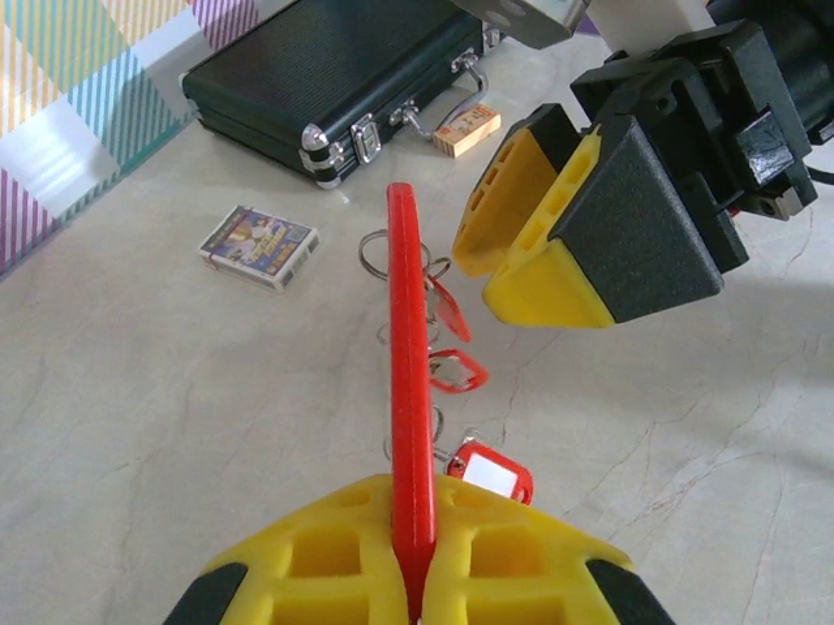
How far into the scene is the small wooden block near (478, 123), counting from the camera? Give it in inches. Roughly 18.4 inches.
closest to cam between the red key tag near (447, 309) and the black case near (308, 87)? Going with the red key tag.
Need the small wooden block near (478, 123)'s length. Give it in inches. 2.5 inches.
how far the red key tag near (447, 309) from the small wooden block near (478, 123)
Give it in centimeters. I'd say 20.2 centimeters.
